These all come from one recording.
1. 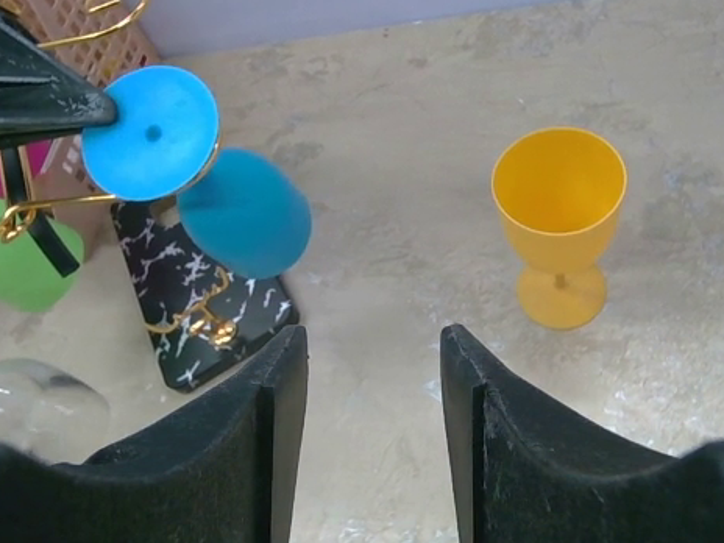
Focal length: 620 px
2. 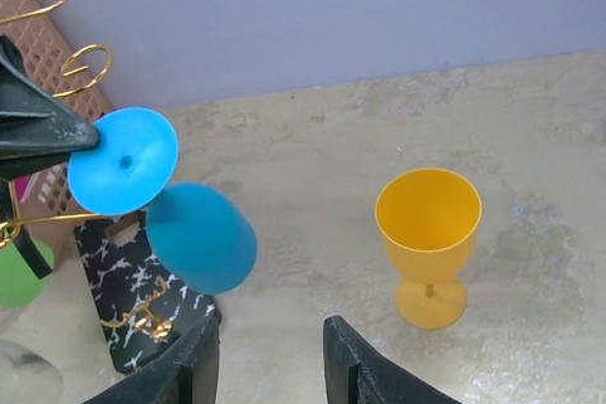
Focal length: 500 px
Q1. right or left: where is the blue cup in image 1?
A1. left

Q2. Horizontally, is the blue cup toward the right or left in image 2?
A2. left

